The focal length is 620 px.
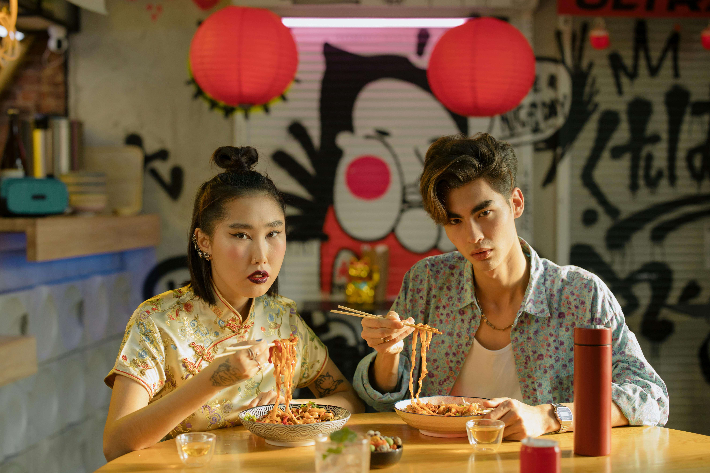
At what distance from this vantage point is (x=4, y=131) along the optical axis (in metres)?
3.99

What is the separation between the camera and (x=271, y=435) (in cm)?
151

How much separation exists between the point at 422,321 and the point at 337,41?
2543 mm

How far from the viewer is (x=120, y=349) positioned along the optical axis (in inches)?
66.4

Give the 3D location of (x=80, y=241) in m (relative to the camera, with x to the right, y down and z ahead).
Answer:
(-1.39, 0.03, 3.12)

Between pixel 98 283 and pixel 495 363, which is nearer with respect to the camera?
pixel 495 363

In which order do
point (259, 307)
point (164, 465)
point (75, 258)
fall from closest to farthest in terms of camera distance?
point (164, 465) < point (259, 307) < point (75, 258)

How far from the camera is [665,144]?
413 cm

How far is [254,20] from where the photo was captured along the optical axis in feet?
9.64

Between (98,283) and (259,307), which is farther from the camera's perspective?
(98,283)

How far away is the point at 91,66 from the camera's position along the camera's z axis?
411 centimetres

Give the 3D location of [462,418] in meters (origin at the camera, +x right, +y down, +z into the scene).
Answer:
(0.27, 0.45, 1.53)

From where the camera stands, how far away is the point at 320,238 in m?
4.17

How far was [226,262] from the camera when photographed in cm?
180

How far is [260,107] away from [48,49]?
143 cm

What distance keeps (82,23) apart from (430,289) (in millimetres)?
3252

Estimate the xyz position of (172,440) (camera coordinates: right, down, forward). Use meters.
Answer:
(-0.48, 0.54, 1.62)

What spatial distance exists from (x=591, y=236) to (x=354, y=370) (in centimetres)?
183

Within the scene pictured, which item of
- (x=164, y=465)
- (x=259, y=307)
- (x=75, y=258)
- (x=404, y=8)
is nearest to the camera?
(x=164, y=465)

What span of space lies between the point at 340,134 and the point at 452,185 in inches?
92.7

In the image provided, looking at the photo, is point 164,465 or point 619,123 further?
point 619,123

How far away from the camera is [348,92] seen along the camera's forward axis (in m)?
4.14

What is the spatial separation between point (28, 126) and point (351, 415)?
9.36 ft
